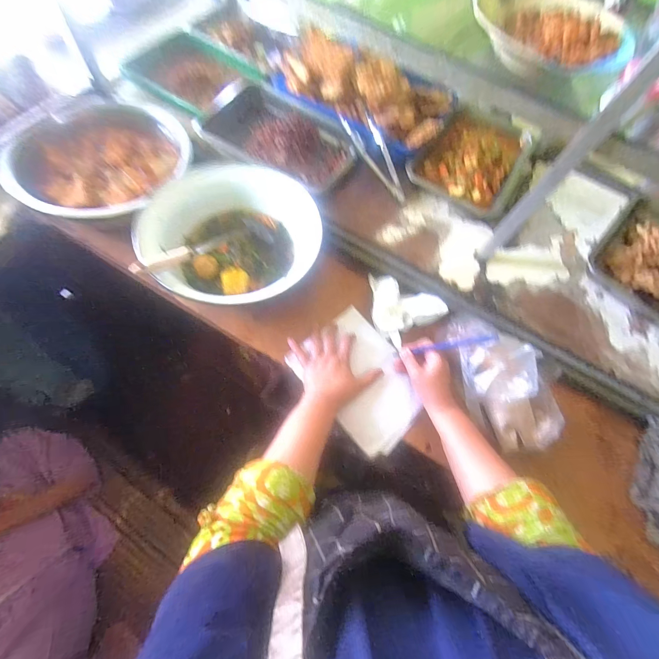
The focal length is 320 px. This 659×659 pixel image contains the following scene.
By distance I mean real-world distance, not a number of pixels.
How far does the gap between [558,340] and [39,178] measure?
918 mm

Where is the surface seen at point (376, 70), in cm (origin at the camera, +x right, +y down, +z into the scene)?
(9.2, -50.9, 62.3)

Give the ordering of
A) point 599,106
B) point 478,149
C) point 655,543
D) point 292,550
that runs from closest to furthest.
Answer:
point 292,550, point 599,106, point 655,543, point 478,149

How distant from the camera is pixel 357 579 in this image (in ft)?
0.72

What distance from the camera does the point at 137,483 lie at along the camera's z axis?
0.96 m

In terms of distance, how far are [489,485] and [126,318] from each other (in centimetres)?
101.0

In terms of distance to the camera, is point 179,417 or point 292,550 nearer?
point 292,550

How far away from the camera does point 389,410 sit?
1.707ft

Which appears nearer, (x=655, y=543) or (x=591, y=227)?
(x=655, y=543)

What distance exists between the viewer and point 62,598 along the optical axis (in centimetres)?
68.7

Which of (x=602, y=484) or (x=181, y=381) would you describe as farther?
(x=181, y=381)

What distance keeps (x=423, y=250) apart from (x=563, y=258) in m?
0.29

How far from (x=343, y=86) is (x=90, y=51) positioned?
51.0 cm

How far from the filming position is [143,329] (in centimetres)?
99.4

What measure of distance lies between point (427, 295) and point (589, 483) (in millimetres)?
401

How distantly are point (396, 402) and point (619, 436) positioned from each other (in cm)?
38.0

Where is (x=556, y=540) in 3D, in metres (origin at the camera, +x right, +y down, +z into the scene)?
(0.246, 0.229, 0.344)

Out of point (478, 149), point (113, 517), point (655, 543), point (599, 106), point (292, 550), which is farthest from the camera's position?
point (113, 517)

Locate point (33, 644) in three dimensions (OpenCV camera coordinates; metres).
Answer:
(-0.506, 0.539, 0.542)

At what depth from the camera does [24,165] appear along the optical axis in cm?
50.8

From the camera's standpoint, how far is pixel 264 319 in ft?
1.88

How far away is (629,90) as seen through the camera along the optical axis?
0.34m

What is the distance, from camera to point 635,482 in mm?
506
